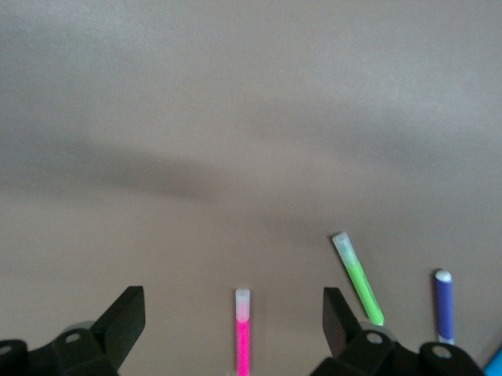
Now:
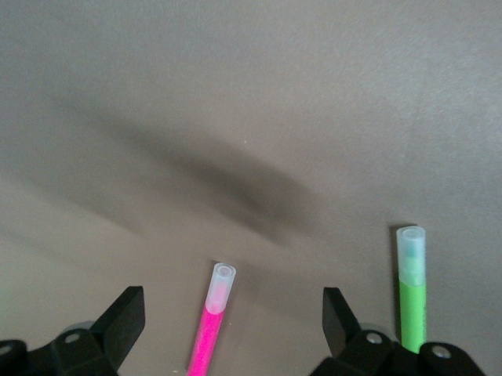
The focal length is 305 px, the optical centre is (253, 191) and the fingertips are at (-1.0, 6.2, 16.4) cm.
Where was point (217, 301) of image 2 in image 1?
[243, 313]
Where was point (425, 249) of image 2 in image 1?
[351, 244]
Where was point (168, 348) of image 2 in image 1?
[218, 359]
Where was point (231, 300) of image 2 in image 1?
[252, 311]
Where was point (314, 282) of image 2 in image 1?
[306, 285]
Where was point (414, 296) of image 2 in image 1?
[356, 273]
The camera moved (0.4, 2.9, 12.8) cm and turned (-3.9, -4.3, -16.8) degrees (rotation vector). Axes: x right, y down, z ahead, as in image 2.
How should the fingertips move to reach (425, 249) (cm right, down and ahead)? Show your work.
Match in image 1: (351, 244)
Lens distortion: small
With the camera's turn undone = (351, 244) rotated by (3.9, 4.3, 16.8) degrees = (358, 254)
Shift in x = 358 − 425 = -67 px
Pixels from centre = 358 − 253 = 105 px
Depth = (focal length × move right − pixels from centre × move ahead) ÷ shift = (305 × 0.4 − 105 × 12.8) ÷ (-67) = (122 − 1344) ÷ (-67) = -1222 ÷ (-67) = 18.2 cm
Right of the camera = (x − centre x) × depth ÷ focal length = (425 − 253) × 18.2 ÷ 305 = 10.3 cm
Down from the camera = (y − centre y) × depth ÷ focal length = (249 − 191) × 18.2 ÷ 305 = 3.5 cm
From the fingertips = (right, down, depth) − fingertips = (10.3, 3.5, 18.2) − (-1.0, 6.2, 16.4) = (11.3, -2.7, 1.8) cm
Between the fingers? no
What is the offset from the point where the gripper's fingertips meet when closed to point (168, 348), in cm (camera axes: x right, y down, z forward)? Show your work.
Match in image 1: (218, 359)
Lens distortion: small
With the camera's turn undone = (218, 359) rotated by (3.9, 4.3, 16.8) degrees = (200, 318)
Shift in x = 200 − 168 = 32 px
Pixels from centre = 200 − 253 = -53 px
Depth = (focal length × move right − pixels from centre × move ahead) ÷ shift = (305 × 0.4 − (-53) × 12.8) ÷ 32 = (122 − (-678.4)) ÷ 32 = 800.4 ÷ 32 = 25.0 cm
Right of the camera ≈ -7.1 cm
Down from the camera ≈ 13.1 cm
From the fingertips = (right, down, depth) − fingertips = (-7.1, 13.1, 25.0) − (-1.0, 6.2, 16.4) = (-6.1, 6.9, 8.6) cm
Between the fingers? no
